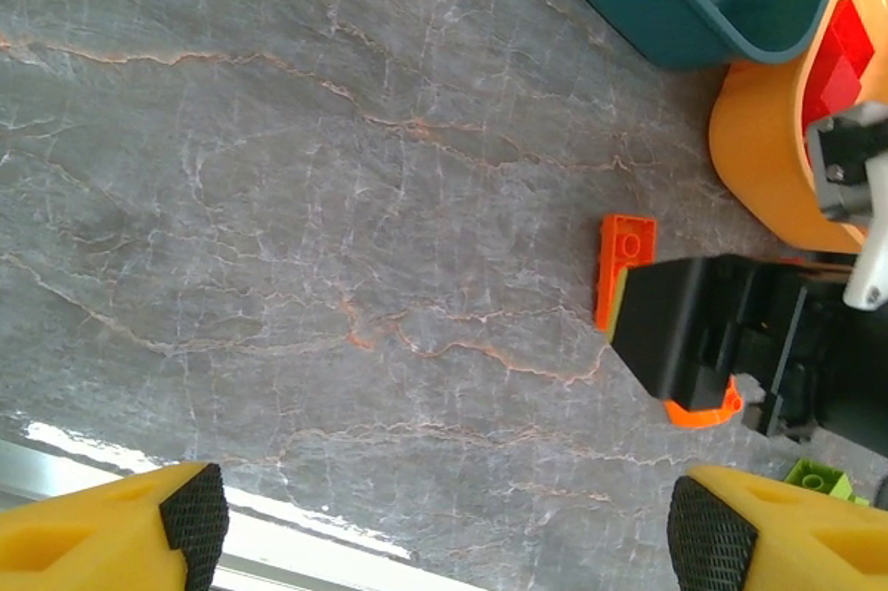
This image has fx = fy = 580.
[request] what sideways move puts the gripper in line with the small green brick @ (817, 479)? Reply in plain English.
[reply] To be in line with the small green brick @ (817, 479), the fingertips should slide 26.6 cm to the right.
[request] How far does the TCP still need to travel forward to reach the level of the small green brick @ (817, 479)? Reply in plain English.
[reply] Moving straight along its axis, the tool tip reaches the level of the small green brick @ (817, 479) after 24.4 cm.
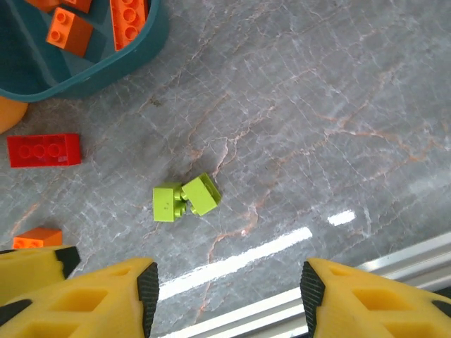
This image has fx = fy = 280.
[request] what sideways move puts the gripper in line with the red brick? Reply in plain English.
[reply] To be in line with the red brick, the fingertips should slide 18.4 cm to the left.
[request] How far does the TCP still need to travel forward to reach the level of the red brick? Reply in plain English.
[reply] Moving straight along its axis, the tool tip reaches the level of the red brick after 18.2 cm.
